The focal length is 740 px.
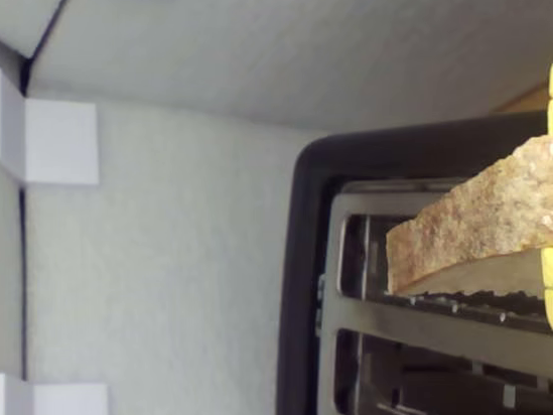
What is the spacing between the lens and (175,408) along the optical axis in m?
0.550

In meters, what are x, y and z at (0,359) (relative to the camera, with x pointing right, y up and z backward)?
(-0.179, -0.100, -0.465)

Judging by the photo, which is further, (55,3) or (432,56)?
(432,56)

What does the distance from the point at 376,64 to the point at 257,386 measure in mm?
278

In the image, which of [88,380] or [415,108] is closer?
[88,380]

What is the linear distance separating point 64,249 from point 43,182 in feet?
0.182

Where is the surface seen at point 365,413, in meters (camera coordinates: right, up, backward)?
(0.057, -0.134, -0.503)

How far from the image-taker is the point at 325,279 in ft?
1.660

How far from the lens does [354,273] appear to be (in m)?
0.503

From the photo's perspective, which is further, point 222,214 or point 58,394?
point 222,214

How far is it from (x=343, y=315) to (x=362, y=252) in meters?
0.044

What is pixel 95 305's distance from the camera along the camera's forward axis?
54.5cm

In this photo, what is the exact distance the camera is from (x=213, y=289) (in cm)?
60.5

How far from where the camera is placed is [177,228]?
1.996ft

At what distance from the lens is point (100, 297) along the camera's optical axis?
55.0cm

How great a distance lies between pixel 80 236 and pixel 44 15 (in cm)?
16.8

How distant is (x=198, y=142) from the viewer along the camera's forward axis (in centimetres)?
65.0

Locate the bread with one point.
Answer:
(538, 221)
